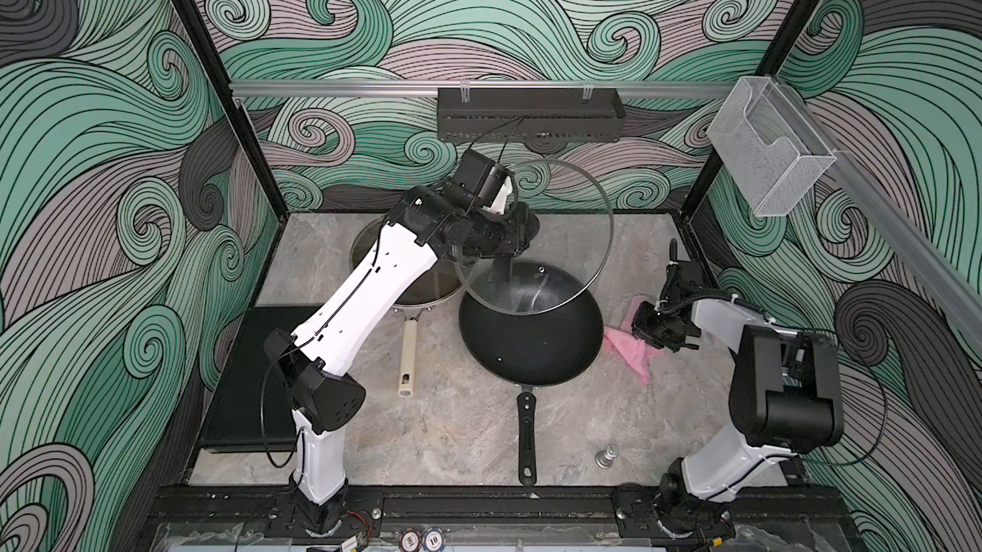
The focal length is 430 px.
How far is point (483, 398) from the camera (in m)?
0.89
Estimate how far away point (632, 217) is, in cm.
123.3
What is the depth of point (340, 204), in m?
1.27
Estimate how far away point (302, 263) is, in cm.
112.1
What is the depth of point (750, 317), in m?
0.57
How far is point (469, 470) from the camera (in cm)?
80.0
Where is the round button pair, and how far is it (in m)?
(410, 538), 0.722 m
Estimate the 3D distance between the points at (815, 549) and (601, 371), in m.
0.43
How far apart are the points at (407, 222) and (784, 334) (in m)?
0.47
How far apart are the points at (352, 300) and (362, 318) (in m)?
0.02
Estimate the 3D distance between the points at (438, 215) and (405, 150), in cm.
68.5
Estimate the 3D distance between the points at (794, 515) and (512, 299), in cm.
62.5
